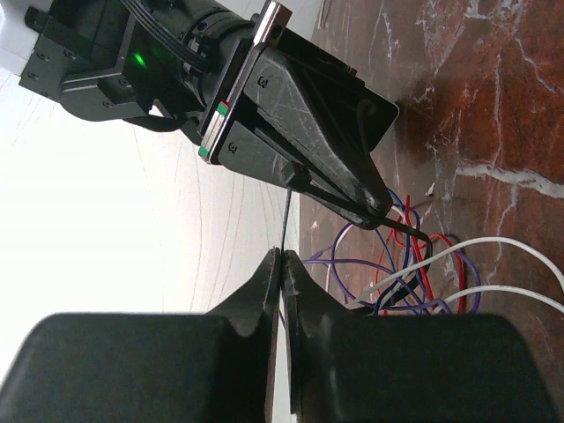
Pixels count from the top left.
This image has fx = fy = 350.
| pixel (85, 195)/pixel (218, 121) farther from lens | Pixel (85, 195). |
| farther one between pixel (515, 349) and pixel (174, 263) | Pixel (174, 263). |
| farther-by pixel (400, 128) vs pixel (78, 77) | 4.1 cm. |
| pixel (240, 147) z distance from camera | 16.1 cm. |
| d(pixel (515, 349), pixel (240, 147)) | 14.2 cm. |
